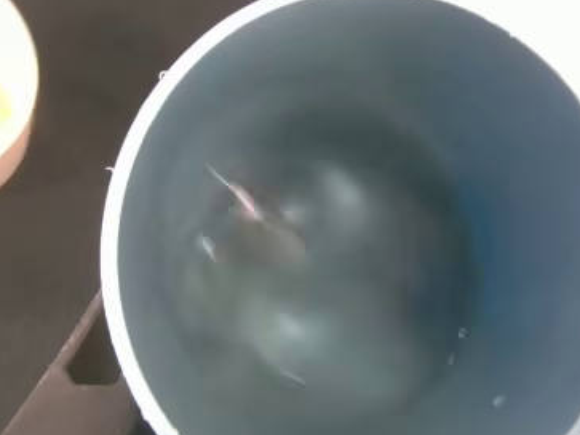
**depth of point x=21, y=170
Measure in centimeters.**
26.1

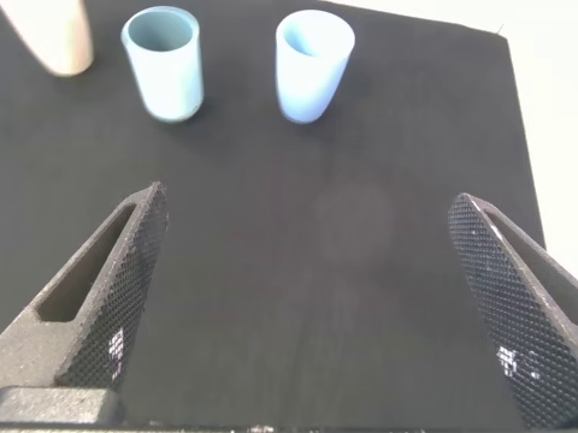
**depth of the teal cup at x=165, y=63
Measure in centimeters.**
37.2

